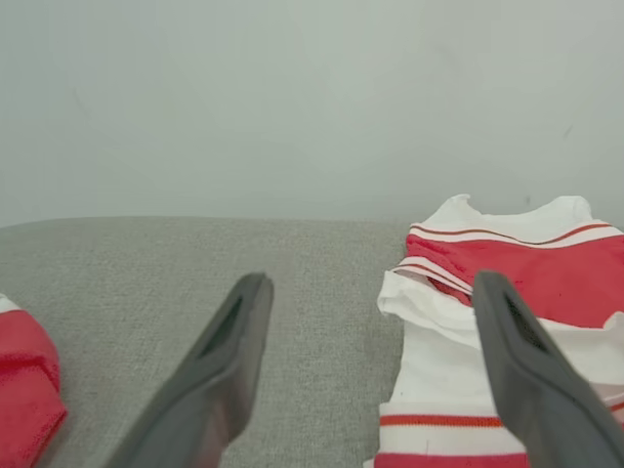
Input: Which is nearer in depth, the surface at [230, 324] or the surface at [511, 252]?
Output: surface at [230, 324]
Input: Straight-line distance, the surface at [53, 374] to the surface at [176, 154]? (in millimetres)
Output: 452
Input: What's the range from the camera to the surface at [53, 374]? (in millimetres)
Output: 221
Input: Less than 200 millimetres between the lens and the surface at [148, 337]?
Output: no
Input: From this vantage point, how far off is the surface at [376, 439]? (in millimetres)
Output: 202
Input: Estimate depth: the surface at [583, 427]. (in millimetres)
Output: 65
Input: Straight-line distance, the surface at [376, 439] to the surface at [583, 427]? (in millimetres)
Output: 150
